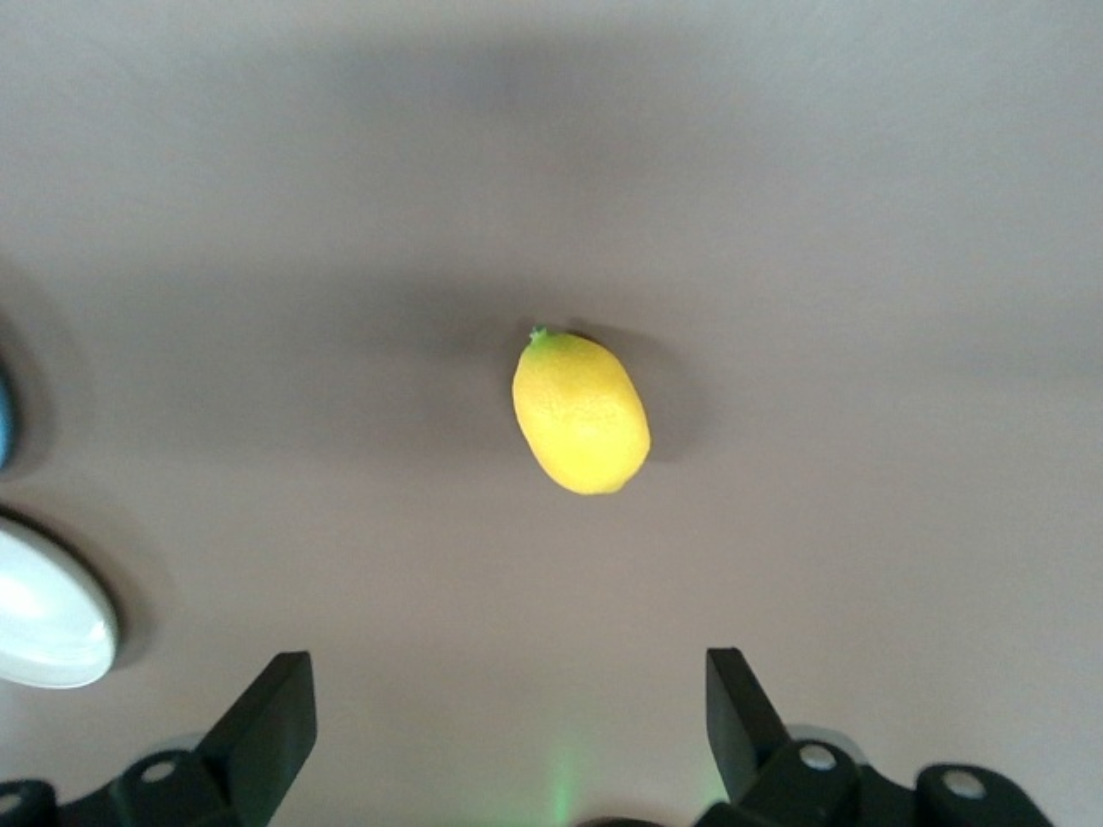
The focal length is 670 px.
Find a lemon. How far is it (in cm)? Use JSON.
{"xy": [576, 400], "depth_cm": 31.3}
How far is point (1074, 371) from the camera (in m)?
0.319
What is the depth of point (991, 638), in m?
0.415
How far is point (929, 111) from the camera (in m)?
0.272
